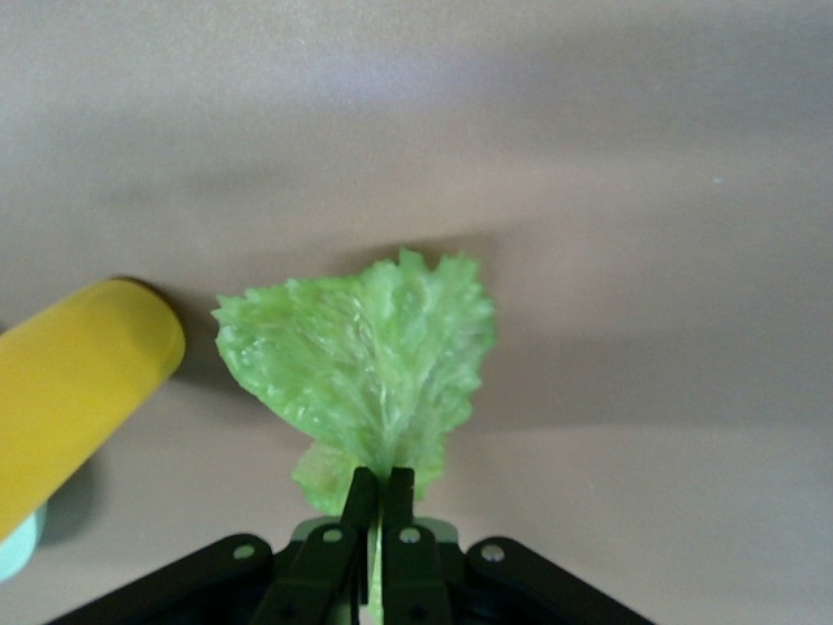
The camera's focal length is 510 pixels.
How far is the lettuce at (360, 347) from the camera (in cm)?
15.3
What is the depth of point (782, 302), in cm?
16.3
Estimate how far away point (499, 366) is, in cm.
19.1
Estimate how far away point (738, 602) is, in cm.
23.2
